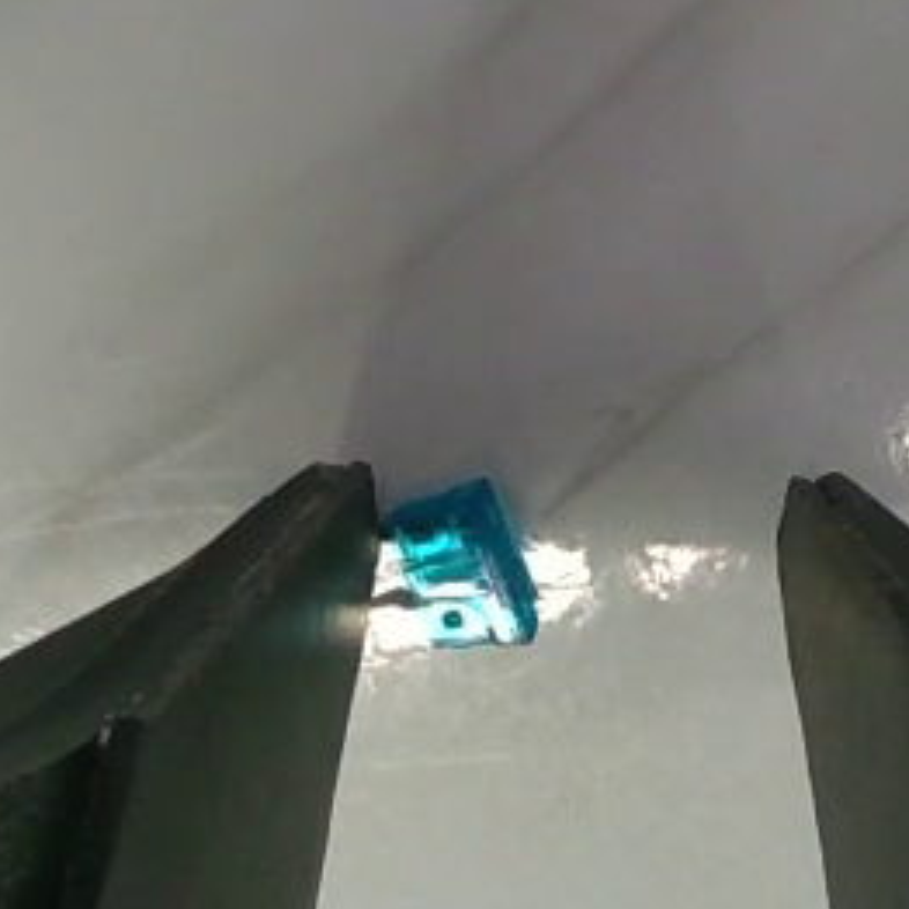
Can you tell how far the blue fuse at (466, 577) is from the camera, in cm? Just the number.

15.1

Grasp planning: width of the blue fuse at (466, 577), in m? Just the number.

0.013

